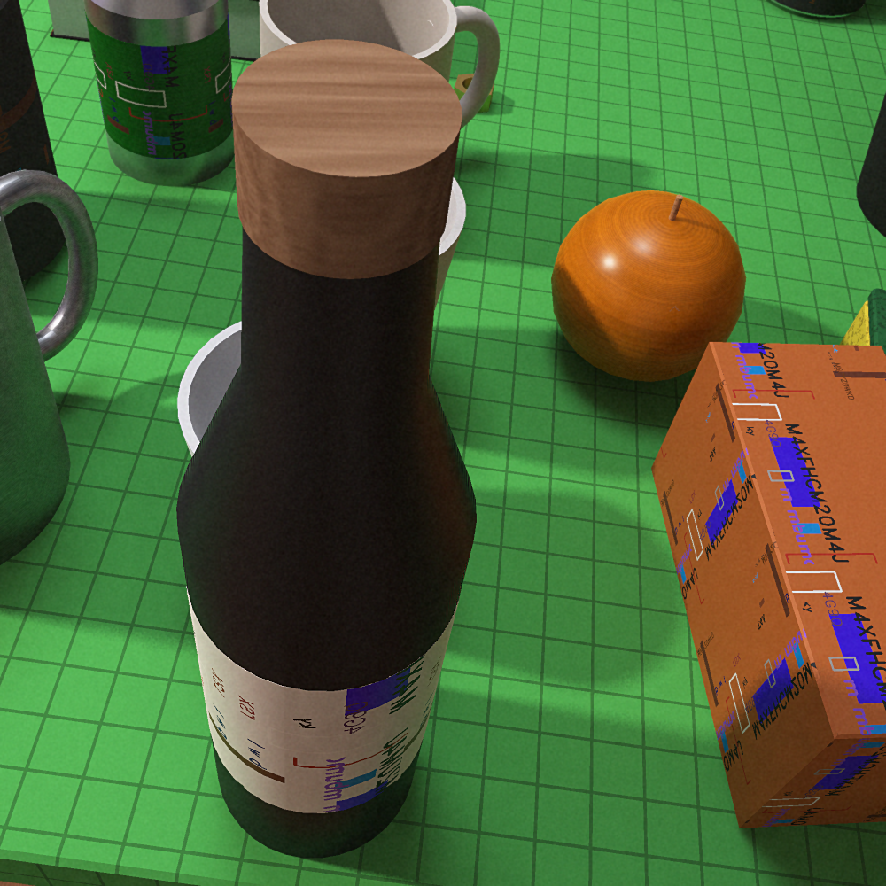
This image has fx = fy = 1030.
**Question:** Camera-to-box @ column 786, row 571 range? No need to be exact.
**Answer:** 290 mm

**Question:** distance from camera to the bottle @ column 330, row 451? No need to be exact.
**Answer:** 168 mm

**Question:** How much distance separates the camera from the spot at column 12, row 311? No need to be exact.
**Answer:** 295 mm

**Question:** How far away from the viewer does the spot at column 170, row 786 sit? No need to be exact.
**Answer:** 306 mm

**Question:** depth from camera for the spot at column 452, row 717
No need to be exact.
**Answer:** 329 mm

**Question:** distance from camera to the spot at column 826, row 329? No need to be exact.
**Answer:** 461 mm

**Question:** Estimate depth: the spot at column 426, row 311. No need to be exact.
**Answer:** 156 mm

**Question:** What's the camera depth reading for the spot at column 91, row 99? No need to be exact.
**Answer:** 501 mm

